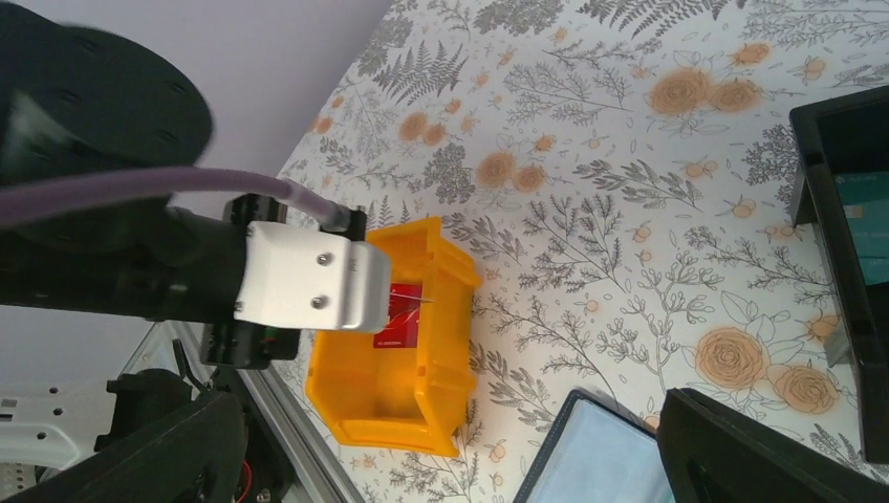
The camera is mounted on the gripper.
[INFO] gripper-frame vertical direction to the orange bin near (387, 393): down
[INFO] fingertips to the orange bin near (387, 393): 0.34m
